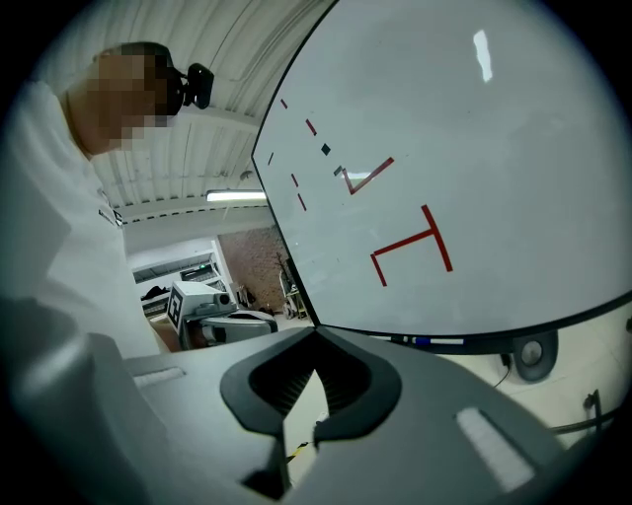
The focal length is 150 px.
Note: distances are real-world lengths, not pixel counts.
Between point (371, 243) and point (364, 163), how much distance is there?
16.9 centimetres

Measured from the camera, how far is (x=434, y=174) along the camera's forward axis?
184 mm

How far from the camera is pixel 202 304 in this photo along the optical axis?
0.187 metres

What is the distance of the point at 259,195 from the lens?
2143 millimetres

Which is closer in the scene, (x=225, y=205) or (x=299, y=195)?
(x=299, y=195)

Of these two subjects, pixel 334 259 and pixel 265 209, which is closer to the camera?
pixel 334 259

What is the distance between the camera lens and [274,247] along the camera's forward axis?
3.508 m

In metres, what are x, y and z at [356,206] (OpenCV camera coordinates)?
(0.086, -0.100, 0.316)

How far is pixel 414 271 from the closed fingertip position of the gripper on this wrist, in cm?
24.6

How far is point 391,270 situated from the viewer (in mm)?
296

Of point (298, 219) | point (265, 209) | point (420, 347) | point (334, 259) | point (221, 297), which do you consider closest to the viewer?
point (221, 297)

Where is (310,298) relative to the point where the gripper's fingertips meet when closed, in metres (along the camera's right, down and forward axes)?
(-0.023, 0.135, 0.478)

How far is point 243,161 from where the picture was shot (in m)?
1.824

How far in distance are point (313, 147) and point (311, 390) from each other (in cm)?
163.2

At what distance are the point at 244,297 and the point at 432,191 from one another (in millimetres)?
5426

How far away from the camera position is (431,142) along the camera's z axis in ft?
0.556

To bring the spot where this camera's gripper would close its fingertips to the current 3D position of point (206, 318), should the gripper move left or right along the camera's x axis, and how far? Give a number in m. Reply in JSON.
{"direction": "left", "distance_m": 0.151}

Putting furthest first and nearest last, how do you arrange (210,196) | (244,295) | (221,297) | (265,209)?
(244,295), (265,209), (210,196), (221,297)

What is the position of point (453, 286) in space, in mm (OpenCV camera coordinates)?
(238, 61, 205)

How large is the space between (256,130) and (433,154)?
6.206 ft

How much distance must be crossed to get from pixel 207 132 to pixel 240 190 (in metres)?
0.855

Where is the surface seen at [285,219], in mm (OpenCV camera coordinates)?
(-123, -124, 556)

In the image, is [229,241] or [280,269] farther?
[229,241]

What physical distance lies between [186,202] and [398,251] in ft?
9.282

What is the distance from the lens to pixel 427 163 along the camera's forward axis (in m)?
0.187

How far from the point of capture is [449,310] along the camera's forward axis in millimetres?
215

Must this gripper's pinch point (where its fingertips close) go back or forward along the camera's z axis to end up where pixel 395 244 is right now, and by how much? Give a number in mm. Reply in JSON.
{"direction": "forward", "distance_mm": 168}
